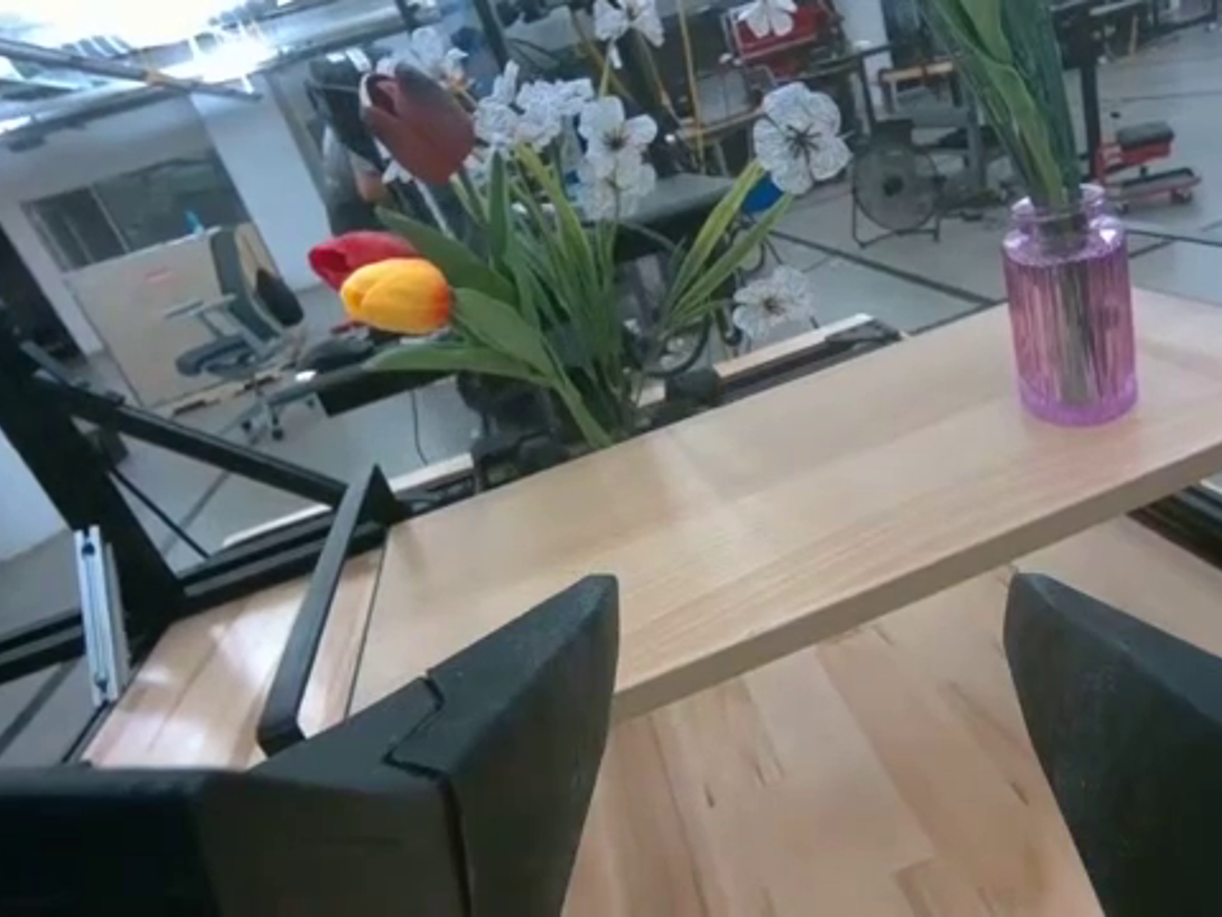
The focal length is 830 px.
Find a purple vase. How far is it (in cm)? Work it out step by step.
Position in the image: (1065, 243)
Edges: (1061, 209), (1079, 425)
Apparent span = √((1079 − 1061)² + (425 − 209)²) = 217 px
Real span ≈ 8.1 cm
Distance from the camera = focal length × real span / apparent span = 830 × 8.1 / 217 = 31.0 cm
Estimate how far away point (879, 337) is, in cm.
84.8
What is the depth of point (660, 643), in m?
0.266
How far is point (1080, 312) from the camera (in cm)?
30.2
